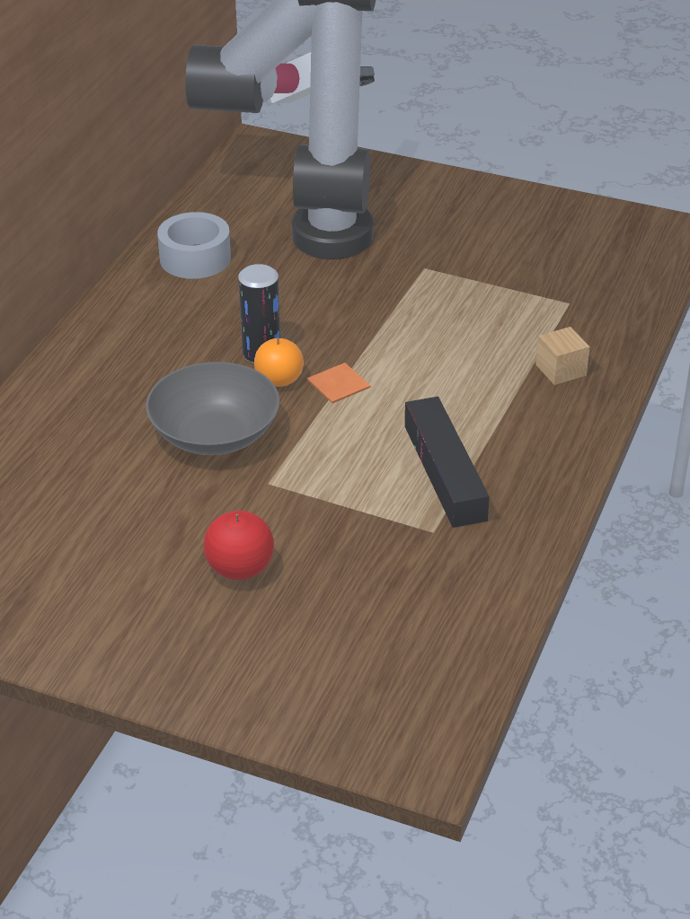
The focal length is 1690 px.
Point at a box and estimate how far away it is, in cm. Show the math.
Location: (446, 462)
Endpoints: (425, 471), (465, 452)
Size in pixels = √((465 - 425)² + (471 - 452)²) = 44 px
Actual size ≈ 5.7 cm
Distance = focal length · actual size / size in pixels = 1690 · 5.7 / 44 = 218.9 cm
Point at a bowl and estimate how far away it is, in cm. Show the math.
Location: (213, 406)
Endpoints: (146, 408), (278, 408)
Size in pixels = 278 - 146 = 132 px
Actual size ≈ 16.9 cm
Distance = focal length · actual size / size in pixels = 1690 · 16.9 / 132 = 216.4 cm
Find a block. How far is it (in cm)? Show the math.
Location: (562, 355)
Endpoints: (535, 363), (589, 348)
Size in pixels = √((589 - 535)² + (363 - 348)²) = 56 px
Actual size ≈ 7.9 cm
Distance = focal length · actual size / size in pixels = 1690 · 7.9 / 56 = 238.4 cm
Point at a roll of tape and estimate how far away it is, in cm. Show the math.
Location: (199, 235)
Endpoints: (159, 248), (229, 242)
Size in pixels = √((229 - 159)² + (248 - 242)²) = 70 px
Actual size ≈ 10.2 cm
Distance = focal length · actual size / size in pixels = 1690 · 10.2 / 70 = 246.3 cm
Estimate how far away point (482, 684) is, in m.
1.867
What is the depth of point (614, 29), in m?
5.013
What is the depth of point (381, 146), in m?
4.495
